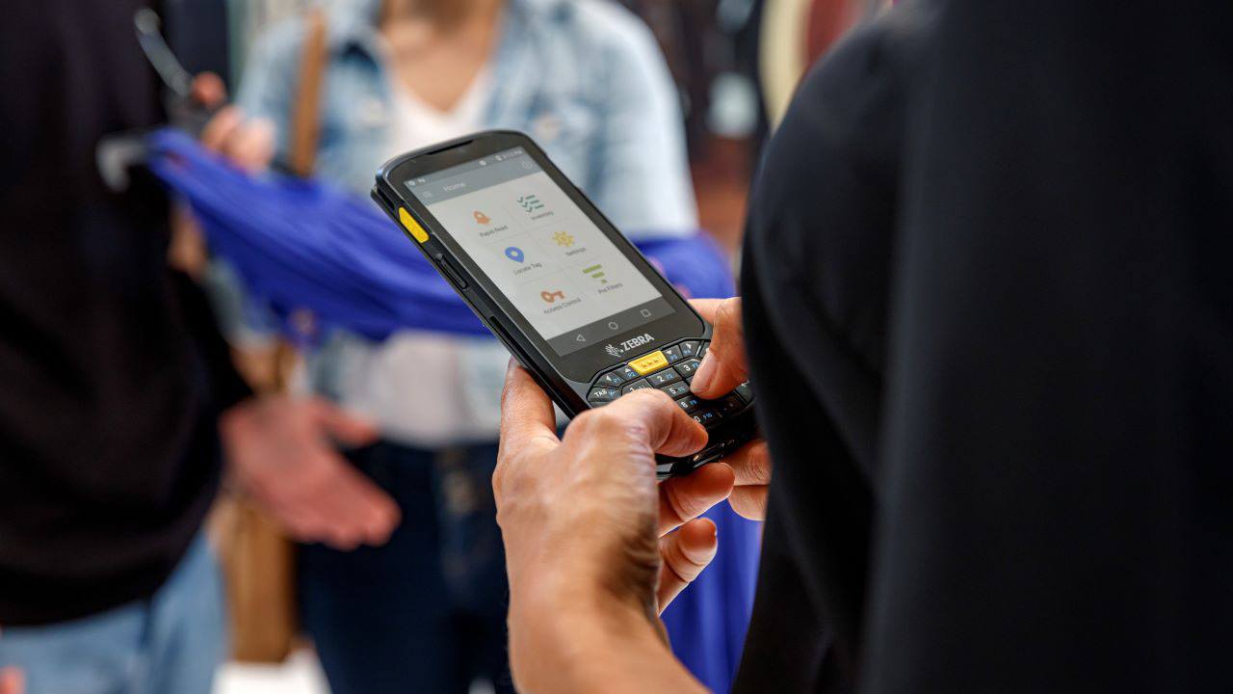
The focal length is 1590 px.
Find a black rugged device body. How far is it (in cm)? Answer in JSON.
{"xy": [594, 357], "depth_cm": 50.8}
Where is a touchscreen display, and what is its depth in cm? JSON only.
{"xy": [540, 250], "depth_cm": 52.4}
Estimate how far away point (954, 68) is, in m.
0.330
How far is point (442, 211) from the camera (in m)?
0.523
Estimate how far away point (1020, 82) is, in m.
0.325
